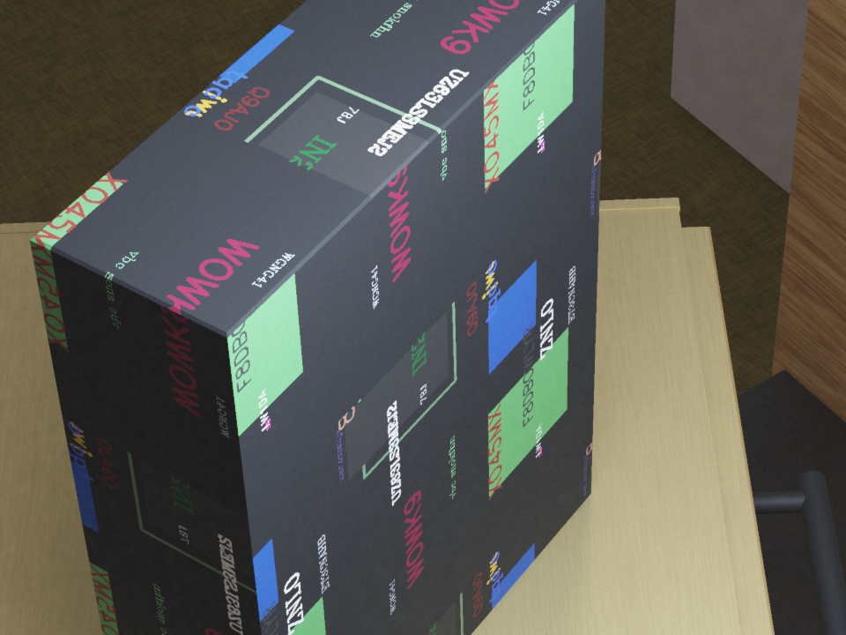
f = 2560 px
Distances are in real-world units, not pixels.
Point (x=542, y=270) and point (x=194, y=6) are 2497 mm apart.
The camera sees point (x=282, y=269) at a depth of 628 mm.
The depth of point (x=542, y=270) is 755 mm.
